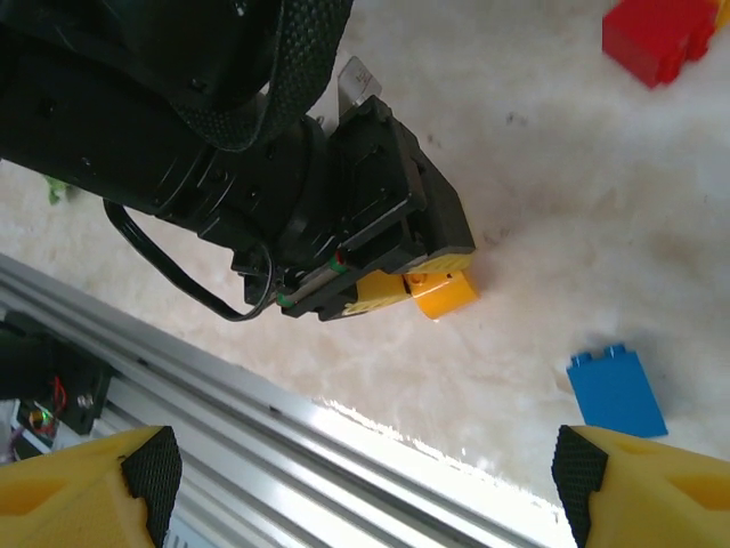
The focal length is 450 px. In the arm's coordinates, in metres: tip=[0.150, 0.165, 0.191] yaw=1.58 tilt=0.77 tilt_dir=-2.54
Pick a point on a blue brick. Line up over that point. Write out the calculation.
Blue brick: pixel (616, 391)
Where the gripper would land: (520, 387)
Gap right in the image ~ 0.048 m
Gap up in the image ~ 0.002 m
Image right, in the arm's axes = (cos(yaw), sin(yaw)) = (cos(1.58), sin(1.58)) = (-0.009, 1.000)
Image up, in the arm's axes = (-sin(yaw), cos(yaw)) = (-1.000, -0.009)
Move = gap right * image right + gap up * image up = 0.048 * (-0.009, 1.000) + 0.002 * (-1.000, -0.009) = (-0.002, 0.048) m
Target = tip + move = (0.150, 0.165) + (-0.002, 0.048) = (0.148, 0.213) m
Length of the move = sqrt((-0.002)**2 + 0.048**2) = 0.048 m
Lined up before moving (within 0.02 m)? 0.048 >= 0.02, so no
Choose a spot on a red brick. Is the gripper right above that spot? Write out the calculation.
Red brick: pixel (662, 40)
Where the gripper would land: (520, 387)
Gap right in the image ~ 0.083 m
Gap up in the image ~ 0.168 m
Image right, in the arm's axes = (cos(yaw), sin(yaw)) = (cos(1.58), sin(1.58)) = (-0.009, 1.000)
Image up, in the arm's axes = (-sin(yaw), cos(yaw)) = (-1.000, -0.009)
Move = gap right * image right + gap up * image up = 0.083 * (-0.009, 1.000) + 0.168 * (-1.000, -0.009) = (-0.169, 0.081) m
Target = tip + move = (0.150, 0.165) + (-0.169, 0.081) = (-0.019, 0.246) m
Length of the move = sqrt((-0.169)**2 + 0.081**2) = 0.187 m
Lined up (within 0.02 m)? 0.187 >= 0.02, so no
